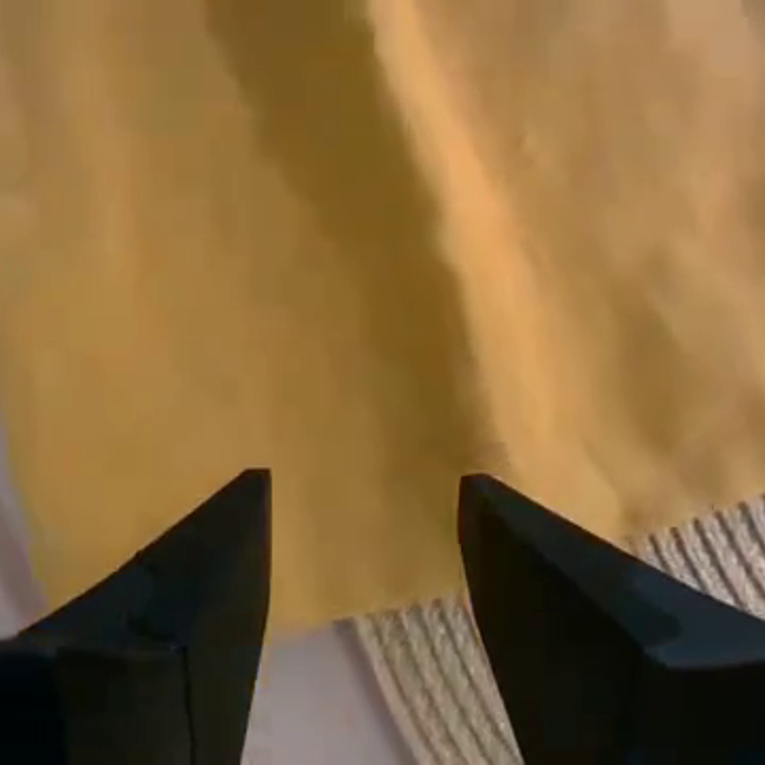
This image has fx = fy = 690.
Work out how the tool tip must move in its own frame to touch the yellow napkin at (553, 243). Measure in inches. Return JSON. Count left and down and forward as positive.
=> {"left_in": -1.9, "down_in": -1.2, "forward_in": 2.7}
